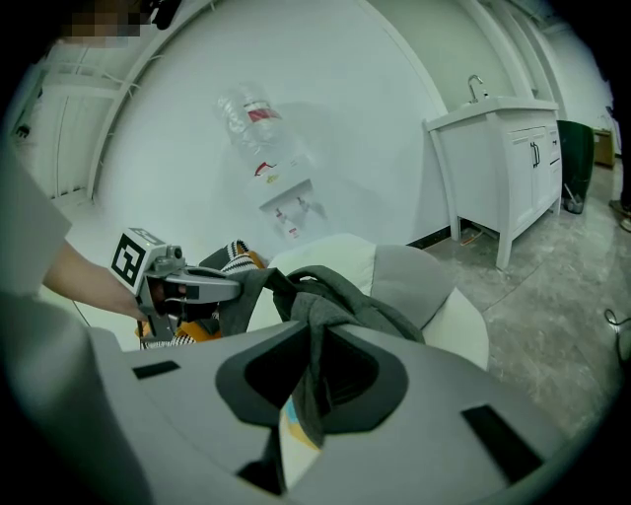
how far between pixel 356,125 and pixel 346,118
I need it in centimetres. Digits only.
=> 6.8
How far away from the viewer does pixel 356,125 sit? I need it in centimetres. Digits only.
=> 67.8
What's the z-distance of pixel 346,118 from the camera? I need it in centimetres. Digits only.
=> 66.4
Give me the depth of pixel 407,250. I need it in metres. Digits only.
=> 0.427
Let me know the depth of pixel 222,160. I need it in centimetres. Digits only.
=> 79.2
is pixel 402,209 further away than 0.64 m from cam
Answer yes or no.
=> Yes
